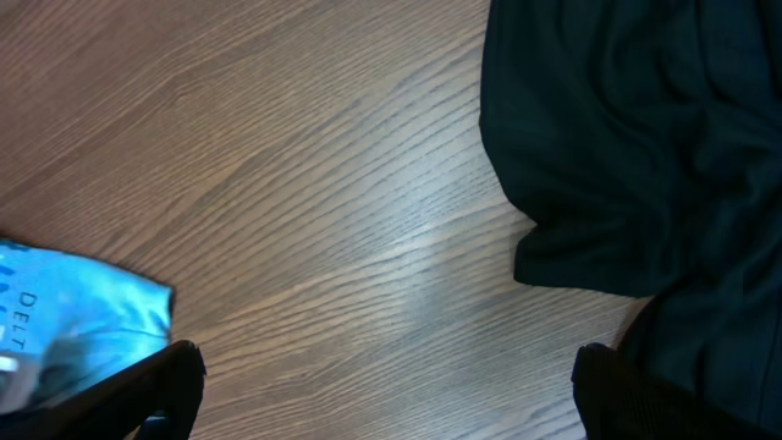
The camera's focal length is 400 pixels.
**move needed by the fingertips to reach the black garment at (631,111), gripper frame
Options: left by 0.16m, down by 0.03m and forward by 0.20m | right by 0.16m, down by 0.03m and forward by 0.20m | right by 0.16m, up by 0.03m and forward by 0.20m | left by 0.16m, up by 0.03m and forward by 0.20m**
right by 0.16m, up by 0.03m and forward by 0.20m

